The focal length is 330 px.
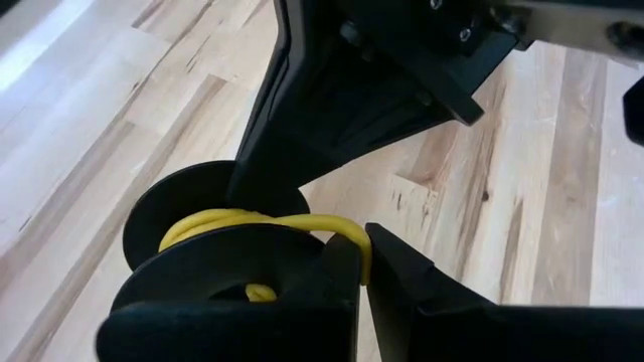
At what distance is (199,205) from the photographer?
112 mm

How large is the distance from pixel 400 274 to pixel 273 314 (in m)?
0.041

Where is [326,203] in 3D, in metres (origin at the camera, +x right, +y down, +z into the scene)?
(0.001, 0.015, 0.251)

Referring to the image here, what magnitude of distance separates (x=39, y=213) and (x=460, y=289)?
0.279 m

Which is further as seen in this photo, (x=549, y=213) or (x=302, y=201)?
(x=549, y=213)

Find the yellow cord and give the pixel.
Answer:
(248, 217)

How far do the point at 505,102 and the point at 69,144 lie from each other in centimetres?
37.4

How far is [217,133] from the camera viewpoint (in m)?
0.263

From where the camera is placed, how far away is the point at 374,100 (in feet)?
0.307

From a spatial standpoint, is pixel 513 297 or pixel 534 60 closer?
pixel 513 297

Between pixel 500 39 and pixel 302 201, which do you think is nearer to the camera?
pixel 500 39

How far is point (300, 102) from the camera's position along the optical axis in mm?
90

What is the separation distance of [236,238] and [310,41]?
56 mm

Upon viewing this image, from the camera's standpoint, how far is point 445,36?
72 mm

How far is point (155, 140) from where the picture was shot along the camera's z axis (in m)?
0.255

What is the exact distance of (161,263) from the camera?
0.300 feet

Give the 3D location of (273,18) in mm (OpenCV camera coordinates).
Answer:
(-50, -161, 314)

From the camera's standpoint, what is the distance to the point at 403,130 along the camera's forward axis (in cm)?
9.7
